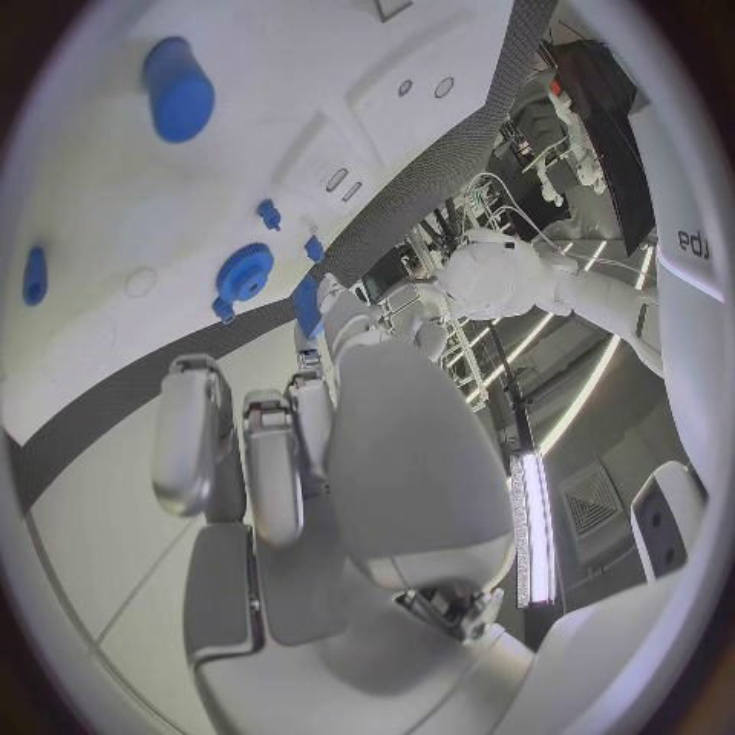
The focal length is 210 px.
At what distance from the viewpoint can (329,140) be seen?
0.384 ft

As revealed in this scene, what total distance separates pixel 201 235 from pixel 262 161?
59mm

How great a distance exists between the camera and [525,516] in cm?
45.2

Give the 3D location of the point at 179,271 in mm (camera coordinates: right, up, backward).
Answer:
(-138, 59, -116)

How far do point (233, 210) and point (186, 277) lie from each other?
0.195 ft

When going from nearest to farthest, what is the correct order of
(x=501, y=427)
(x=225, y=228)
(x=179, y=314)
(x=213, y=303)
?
(x=225, y=228), (x=179, y=314), (x=213, y=303), (x=501, y=427)

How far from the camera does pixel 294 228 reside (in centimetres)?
20.1

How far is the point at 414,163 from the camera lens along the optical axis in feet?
0.777

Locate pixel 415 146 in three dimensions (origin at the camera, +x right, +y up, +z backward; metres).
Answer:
(0.064, 0.209, -0.187)

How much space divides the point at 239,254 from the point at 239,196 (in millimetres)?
56

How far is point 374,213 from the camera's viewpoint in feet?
1.058

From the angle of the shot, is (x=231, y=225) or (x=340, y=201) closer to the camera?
(x=231, y=225)

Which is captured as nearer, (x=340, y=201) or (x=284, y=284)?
(x=340, y=201)

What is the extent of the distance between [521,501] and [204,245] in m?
0.822

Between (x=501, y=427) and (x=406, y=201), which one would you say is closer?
(x=406, y=201)

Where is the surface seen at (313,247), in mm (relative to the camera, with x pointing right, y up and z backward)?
(-61, 123, -244)

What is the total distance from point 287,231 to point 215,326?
0.149m

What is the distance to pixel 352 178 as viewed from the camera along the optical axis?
176 mm

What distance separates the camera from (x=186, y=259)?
0.113 metres

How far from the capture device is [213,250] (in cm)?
13.2

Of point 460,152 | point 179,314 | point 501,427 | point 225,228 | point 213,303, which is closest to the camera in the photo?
point 225,228

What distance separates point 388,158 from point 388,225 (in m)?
0.261

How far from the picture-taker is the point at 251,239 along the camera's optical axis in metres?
0.161
